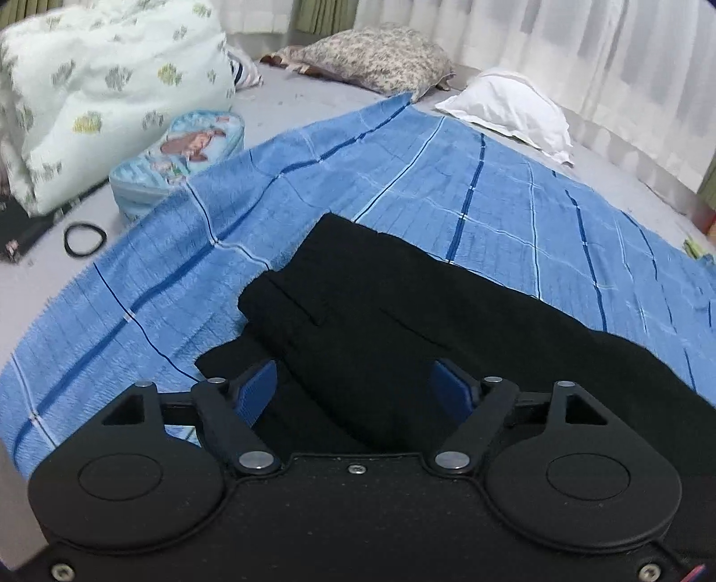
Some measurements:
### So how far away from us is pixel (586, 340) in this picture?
25 cm

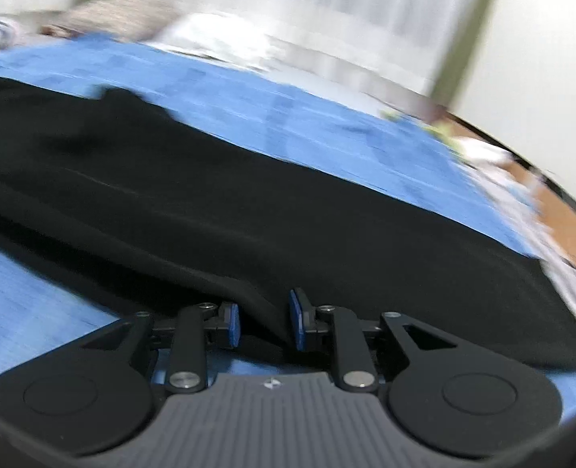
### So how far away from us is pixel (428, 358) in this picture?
6 cm

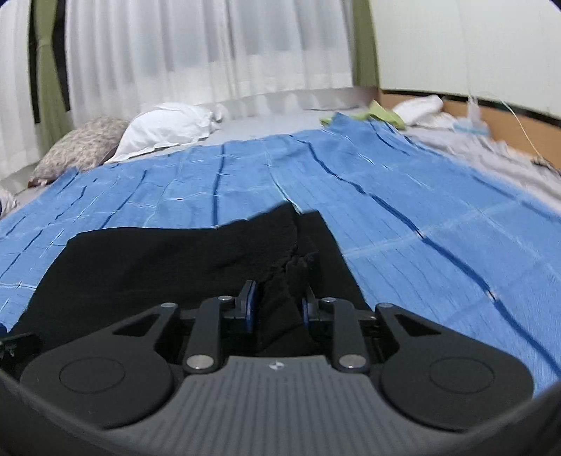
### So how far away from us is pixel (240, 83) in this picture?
146 cm

